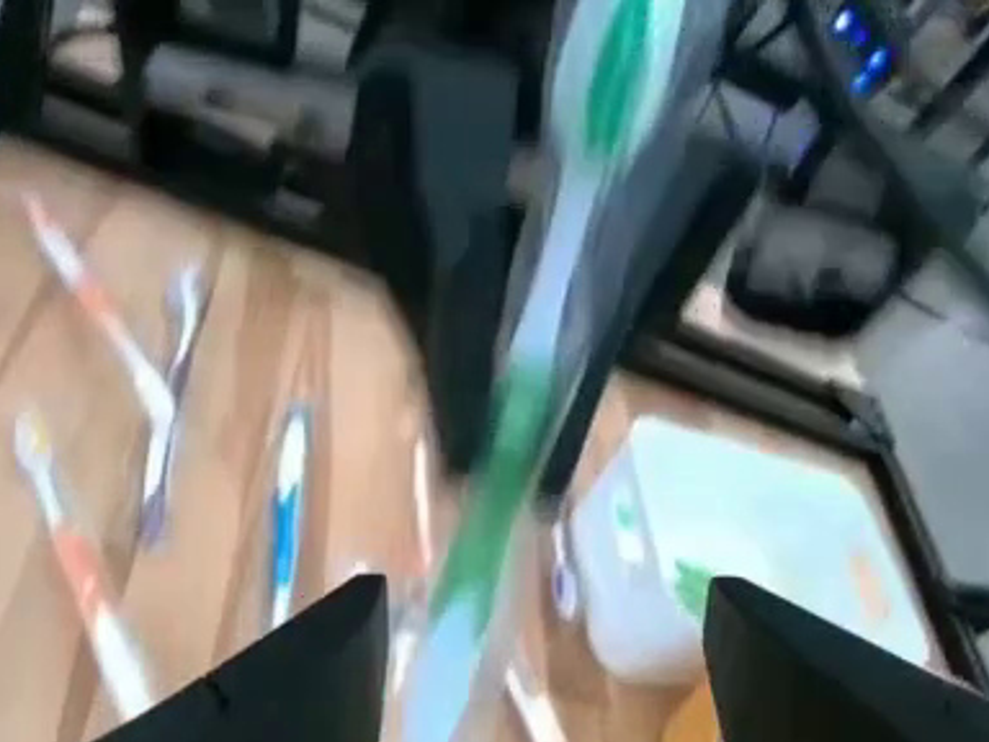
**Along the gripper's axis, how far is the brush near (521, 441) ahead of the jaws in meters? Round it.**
Approximately 0.04 metres.

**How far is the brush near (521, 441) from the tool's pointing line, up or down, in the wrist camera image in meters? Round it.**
0.01 metres up.

